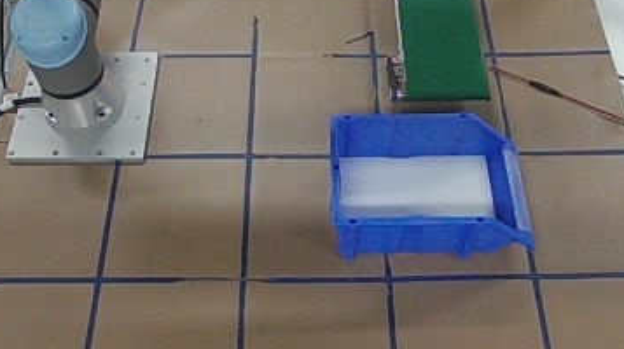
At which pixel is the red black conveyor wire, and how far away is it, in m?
(544, 88), 1.252 m
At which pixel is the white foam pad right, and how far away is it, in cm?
(425, 184), 111.3 cm
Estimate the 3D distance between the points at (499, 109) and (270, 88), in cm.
44.1
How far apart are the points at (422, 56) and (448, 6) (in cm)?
14.6
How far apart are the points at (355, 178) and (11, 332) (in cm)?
61.2
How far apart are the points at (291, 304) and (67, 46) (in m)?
0.548
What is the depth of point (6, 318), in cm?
103.1
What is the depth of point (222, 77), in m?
1.271
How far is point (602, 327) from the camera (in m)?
1.016
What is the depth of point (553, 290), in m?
1.048
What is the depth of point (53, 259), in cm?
108.5
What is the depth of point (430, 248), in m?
1.074
